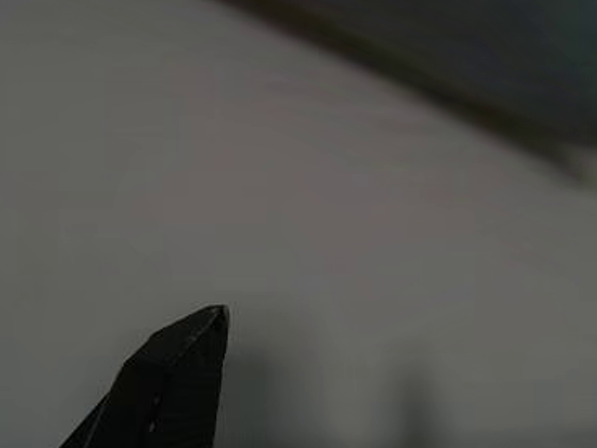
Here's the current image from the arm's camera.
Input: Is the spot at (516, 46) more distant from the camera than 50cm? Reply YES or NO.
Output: NO
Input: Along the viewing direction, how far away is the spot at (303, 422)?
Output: roughly 24.5cm
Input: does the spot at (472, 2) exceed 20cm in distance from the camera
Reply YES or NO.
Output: YES
